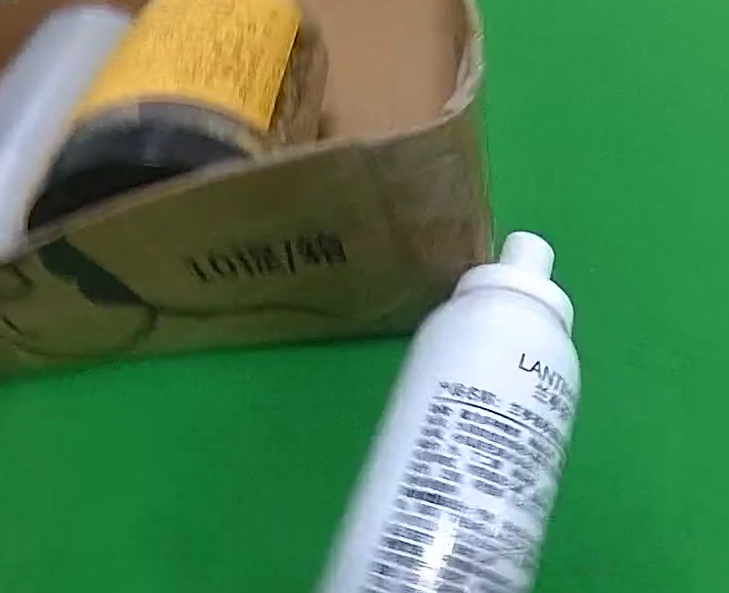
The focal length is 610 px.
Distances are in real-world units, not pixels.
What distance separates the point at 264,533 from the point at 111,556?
46 mm

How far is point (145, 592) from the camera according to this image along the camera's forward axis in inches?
5.37

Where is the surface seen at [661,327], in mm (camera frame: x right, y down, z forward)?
(80, 4, 152)

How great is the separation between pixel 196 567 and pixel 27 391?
0.101 meters

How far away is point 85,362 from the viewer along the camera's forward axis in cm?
19.2

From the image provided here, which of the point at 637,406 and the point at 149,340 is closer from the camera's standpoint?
the point at 637,406

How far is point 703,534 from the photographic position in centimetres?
11.8

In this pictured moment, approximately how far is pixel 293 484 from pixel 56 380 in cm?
10.6

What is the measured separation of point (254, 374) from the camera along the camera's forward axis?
0.556 feet

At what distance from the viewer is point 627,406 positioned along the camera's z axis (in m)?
0.142

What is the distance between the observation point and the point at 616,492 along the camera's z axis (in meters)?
0.129

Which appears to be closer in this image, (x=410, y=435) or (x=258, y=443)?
(x=410, y=435)

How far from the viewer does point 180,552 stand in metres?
0.141

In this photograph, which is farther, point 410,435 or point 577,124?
point 577,124

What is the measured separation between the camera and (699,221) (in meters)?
0.171

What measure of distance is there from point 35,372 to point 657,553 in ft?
0.680

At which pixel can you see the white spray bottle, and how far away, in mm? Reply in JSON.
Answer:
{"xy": [426, 579], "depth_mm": 99}

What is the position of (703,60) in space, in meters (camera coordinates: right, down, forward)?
(0.141, -0.113, 0.222)

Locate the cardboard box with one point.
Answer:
[268,263]
